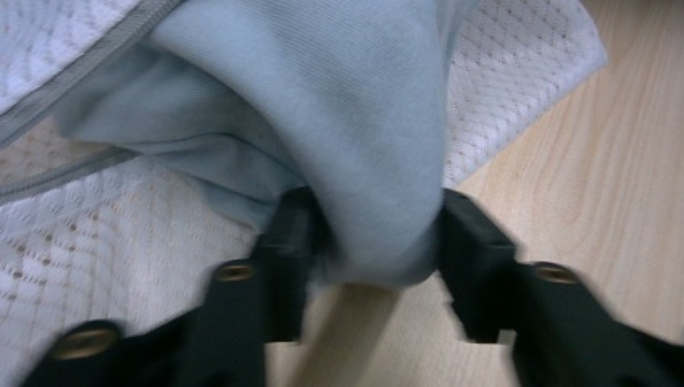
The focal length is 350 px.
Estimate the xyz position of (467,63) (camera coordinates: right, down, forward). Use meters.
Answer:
(0.049, -0.052, 0.138)

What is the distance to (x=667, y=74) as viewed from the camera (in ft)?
0.588

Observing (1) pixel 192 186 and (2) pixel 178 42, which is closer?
(2) pixel 178 42

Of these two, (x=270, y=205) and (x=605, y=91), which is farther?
(x=605, y=91)

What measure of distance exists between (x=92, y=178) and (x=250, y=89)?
66 mm

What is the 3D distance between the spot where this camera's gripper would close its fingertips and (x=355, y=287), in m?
0.025

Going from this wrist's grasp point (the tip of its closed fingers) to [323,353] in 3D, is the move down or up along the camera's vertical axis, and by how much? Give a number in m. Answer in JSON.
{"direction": "down", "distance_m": 0.043}

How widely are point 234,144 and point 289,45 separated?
0.125 ft

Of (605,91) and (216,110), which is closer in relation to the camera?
(216,110)

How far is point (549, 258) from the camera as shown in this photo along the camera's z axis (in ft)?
0.427

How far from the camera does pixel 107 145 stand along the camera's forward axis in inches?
4.19

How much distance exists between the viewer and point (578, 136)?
0.157 m

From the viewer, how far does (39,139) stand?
10.2cm

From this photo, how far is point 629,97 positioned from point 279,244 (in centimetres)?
19.2

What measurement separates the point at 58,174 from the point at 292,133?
7.8 cm

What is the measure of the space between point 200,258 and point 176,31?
6.0 cm

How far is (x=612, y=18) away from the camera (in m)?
0.194

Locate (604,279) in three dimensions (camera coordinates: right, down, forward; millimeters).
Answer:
(98, 32, 129)

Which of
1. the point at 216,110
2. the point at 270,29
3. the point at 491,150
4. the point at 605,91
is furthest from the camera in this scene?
the point at 605,91

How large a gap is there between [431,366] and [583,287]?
0.211 feet

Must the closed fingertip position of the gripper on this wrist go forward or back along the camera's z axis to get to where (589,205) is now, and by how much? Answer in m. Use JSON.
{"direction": "forward", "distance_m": 0.029}

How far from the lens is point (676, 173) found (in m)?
0.154

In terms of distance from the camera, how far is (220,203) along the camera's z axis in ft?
0.339

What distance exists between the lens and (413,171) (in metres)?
0.078

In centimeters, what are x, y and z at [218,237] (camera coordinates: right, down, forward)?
(-3.6, 1.3, 10.3)

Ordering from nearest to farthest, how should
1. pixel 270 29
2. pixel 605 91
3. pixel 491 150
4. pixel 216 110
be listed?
pixel 270 29, pixel 216 110, pixel 491 150, pixel 605 91

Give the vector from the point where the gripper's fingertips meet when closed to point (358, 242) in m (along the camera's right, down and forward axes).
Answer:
(-0.006, 0.004, -0.033)
